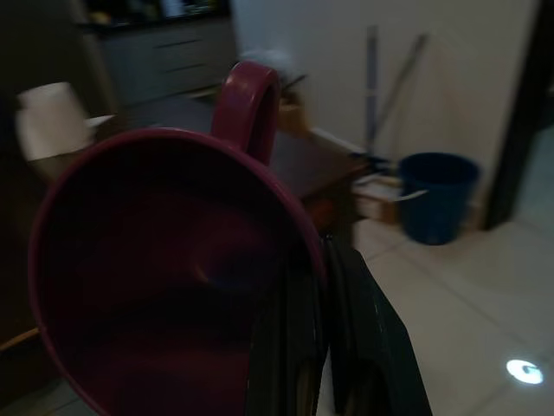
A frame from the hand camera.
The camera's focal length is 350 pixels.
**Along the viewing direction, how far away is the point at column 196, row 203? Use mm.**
128 millimetres

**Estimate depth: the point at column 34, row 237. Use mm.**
93 millimetres

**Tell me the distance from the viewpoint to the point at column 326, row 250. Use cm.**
8.8 centimetres

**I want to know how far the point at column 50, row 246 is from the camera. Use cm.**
10.1 centimetres

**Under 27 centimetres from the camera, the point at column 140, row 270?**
yes

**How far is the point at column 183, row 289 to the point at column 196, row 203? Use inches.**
1.4 inches

